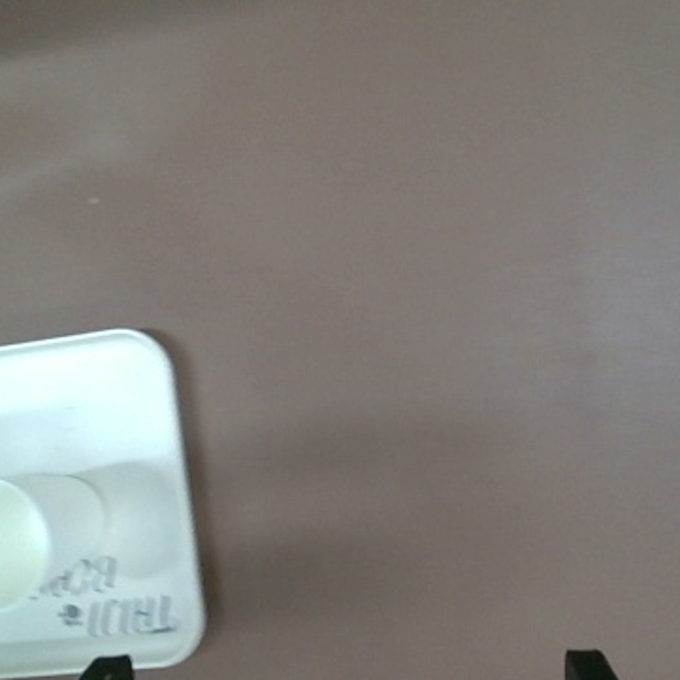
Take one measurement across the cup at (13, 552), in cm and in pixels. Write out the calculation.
True span: about 7.0 cm
Edge pixels: (9, 478), (17, 604)
Apparent span = sqrt((17 - 9)^2 + (604 - 478)^2) = 126 px
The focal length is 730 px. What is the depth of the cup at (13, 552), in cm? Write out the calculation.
Depth = focal length * true span / apparent span = 730 * 7.0 / 126 = 40.6 cm
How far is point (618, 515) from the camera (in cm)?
43.9
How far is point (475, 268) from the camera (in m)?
0.448
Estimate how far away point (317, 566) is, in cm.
46.5
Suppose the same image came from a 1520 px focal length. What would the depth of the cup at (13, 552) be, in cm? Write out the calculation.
Depth = focal length * true span / apparent span = 1520 * 7.0 / 126 = 84.4 cm
